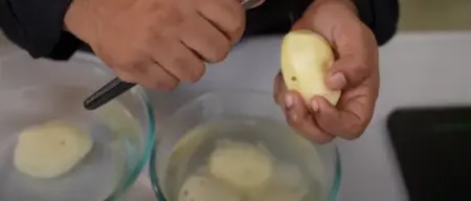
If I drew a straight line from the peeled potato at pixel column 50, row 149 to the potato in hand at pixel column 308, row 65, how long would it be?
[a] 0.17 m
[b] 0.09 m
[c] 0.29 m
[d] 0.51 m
c

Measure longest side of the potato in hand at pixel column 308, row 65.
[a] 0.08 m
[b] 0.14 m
a

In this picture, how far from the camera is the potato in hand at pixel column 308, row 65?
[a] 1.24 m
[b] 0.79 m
a

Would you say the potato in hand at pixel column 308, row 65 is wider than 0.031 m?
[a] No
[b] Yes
b

